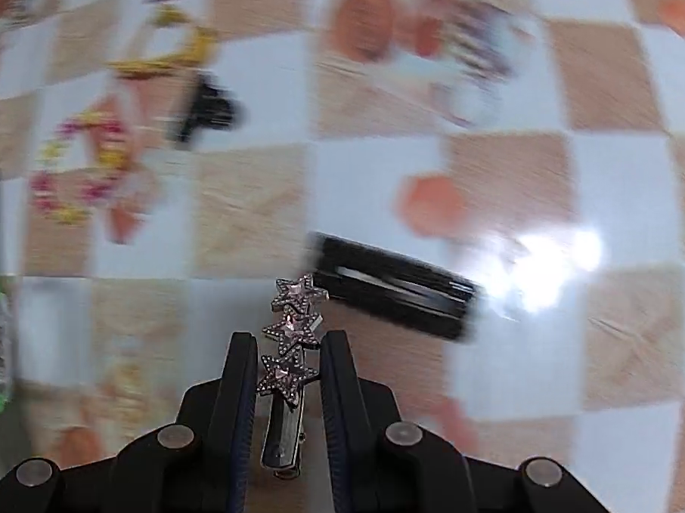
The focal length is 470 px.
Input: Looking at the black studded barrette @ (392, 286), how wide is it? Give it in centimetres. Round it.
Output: 3 cm.
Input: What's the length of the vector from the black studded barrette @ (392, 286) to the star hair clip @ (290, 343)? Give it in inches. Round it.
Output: 3 in.
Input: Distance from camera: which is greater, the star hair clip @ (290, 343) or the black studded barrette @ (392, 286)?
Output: The black studded barrette.
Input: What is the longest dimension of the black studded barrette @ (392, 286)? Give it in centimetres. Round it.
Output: 7 cm.
